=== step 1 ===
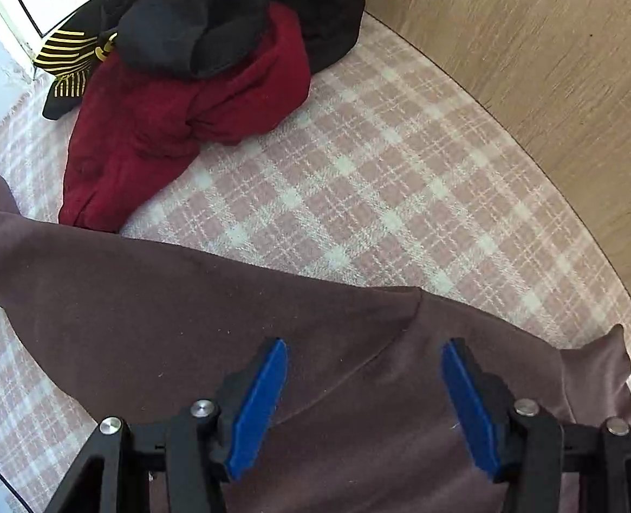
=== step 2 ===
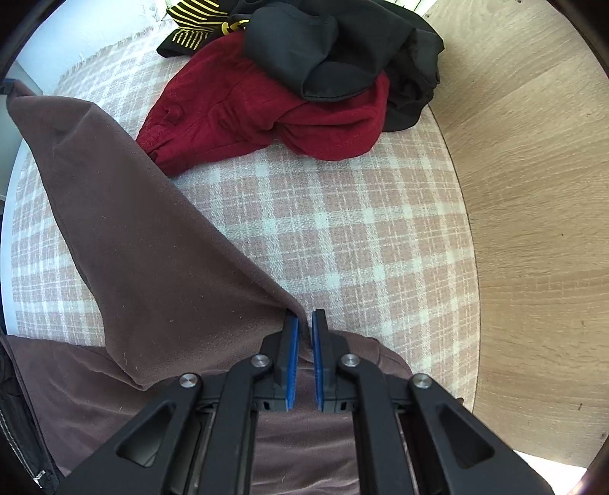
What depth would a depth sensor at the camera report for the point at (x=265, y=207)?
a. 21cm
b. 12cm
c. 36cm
a. 21cm
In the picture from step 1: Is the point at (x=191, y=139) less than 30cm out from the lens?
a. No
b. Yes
b. Yes
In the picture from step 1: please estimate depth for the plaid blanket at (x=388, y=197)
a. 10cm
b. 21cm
b. 21cm
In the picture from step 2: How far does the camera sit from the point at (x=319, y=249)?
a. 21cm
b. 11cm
a. 21cm
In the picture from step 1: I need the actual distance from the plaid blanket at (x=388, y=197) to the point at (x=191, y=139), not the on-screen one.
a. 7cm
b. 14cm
b. 14cm
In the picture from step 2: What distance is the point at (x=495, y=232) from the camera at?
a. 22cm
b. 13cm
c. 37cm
a. 22cm
